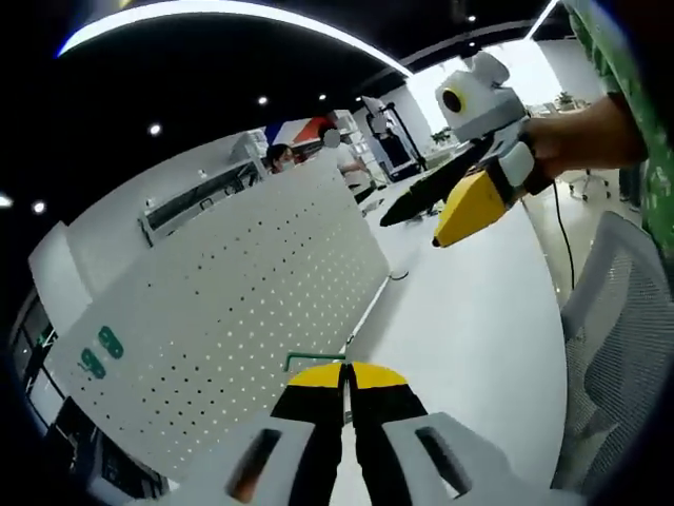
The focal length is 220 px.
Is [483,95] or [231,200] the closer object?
[483,95]

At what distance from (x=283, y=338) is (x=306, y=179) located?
12.55 inches

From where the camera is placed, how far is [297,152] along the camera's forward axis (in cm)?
340.6

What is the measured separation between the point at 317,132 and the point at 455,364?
4846 millimetres

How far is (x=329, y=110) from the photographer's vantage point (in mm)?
4338

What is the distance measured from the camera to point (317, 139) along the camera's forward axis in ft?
10.992

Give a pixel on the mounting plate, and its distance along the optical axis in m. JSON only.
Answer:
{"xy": [232, 327], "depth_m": 0.292}

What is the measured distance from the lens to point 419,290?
0.497 m

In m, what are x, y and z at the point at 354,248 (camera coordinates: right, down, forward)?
(0.027, -0.023, 0.526)

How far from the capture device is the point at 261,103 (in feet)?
9.212

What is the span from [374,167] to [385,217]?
15.582 feet

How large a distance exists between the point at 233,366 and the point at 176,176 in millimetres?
2971

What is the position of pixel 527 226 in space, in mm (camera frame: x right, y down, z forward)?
(485, -84, 434)

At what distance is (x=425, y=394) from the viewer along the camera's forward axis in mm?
265

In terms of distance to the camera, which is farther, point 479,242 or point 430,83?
point 430,83

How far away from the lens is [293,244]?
1.316 ft

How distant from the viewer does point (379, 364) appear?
0.369 meters

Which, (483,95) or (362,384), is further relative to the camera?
(483,95)

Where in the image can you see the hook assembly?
[316, 355]
